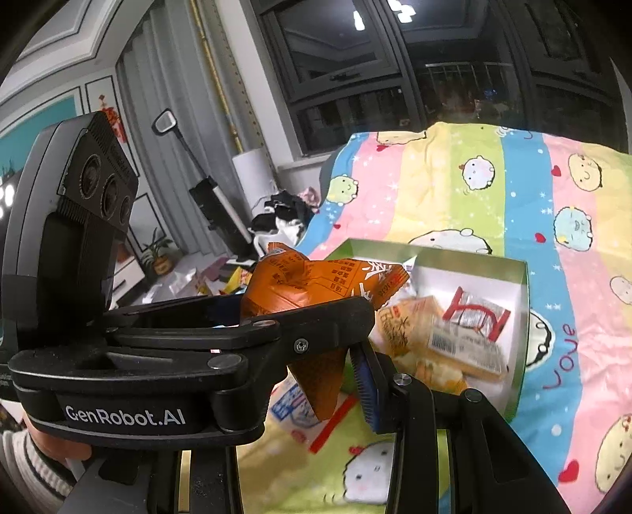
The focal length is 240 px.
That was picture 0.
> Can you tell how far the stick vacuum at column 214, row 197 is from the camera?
About 119.6 cm.
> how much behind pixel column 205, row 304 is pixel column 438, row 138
About 31.9 cm.
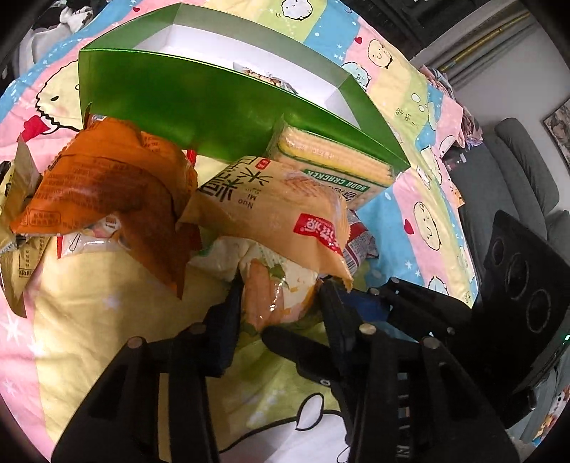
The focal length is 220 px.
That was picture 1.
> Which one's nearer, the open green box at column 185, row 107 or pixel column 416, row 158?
The open green box at column 185, row 107.
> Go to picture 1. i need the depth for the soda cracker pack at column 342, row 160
About 14.0 cm.
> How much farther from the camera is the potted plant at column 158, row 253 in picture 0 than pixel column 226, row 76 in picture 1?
182.9 cm.
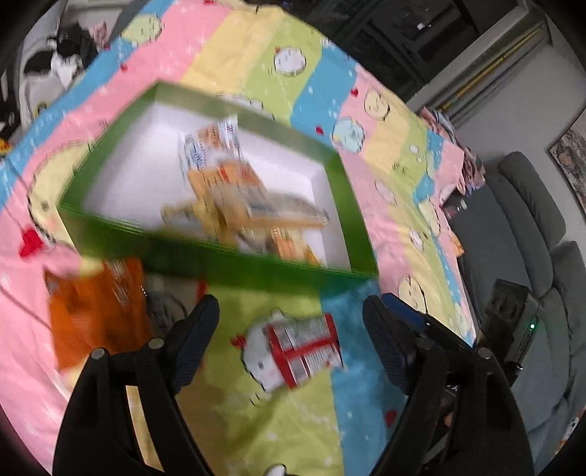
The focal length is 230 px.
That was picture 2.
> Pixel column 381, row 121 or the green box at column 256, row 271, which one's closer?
The green box at column 256, row 271.
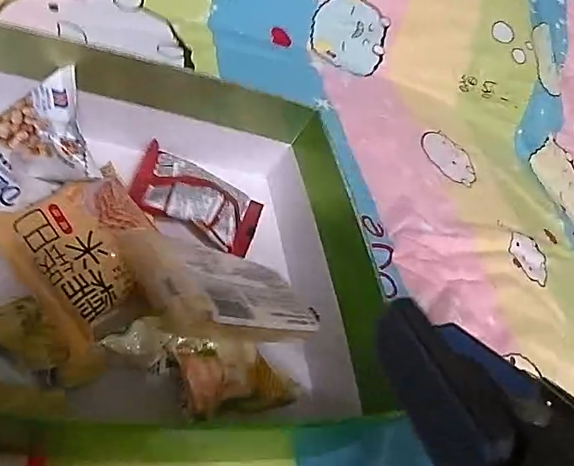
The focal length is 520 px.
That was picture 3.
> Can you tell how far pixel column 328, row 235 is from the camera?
About 29.8 cm.
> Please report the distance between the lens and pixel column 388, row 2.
About 56.1 cm.
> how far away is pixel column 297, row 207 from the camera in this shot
About 32.9 cm.
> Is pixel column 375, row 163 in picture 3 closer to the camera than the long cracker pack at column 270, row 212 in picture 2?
No.
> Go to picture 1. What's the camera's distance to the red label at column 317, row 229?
About 9.3 cm.
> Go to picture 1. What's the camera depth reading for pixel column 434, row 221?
About 36.7 cm.
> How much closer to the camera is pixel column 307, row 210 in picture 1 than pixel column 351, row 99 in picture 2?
38.6 cm.
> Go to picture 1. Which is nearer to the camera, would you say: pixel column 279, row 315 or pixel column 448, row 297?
Pixel column 279, row 315.
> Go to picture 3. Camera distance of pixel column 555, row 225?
About 61.6 cm.
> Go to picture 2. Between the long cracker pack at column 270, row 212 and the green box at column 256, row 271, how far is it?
About 4.7 cm.
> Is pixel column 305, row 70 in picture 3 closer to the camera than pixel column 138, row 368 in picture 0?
No.
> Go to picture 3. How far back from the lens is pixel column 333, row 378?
About 27.0 cm.
